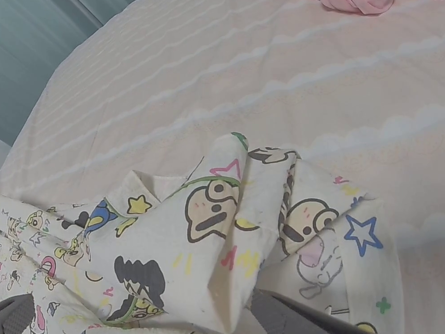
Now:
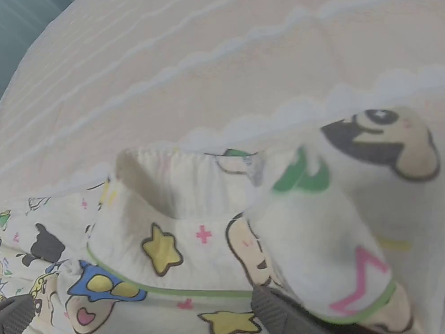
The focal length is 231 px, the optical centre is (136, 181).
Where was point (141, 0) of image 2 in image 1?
[162, 48]
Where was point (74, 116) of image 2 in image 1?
[107, 147]
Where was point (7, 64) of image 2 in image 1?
[34, 82]
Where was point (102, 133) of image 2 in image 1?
[130, 164]
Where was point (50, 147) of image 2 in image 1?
[87, 169]
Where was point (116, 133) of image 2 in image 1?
[141, 165]
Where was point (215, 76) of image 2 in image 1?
[211, 131]
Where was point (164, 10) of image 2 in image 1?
[180, 64]
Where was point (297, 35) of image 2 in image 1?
[268, 104]
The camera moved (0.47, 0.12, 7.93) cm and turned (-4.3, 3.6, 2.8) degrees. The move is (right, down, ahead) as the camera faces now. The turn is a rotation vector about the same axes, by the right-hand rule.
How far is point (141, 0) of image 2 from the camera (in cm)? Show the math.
Match in image 1: (162, 48)
Lens distortion: too large to triangulate
Estimated depth ≈ 32.1 cm
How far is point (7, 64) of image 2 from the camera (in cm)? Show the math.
Match in image 1: (34, 82)
Lens distortion: too large to triangulate
Estimated depth ≈ 144.5 cm
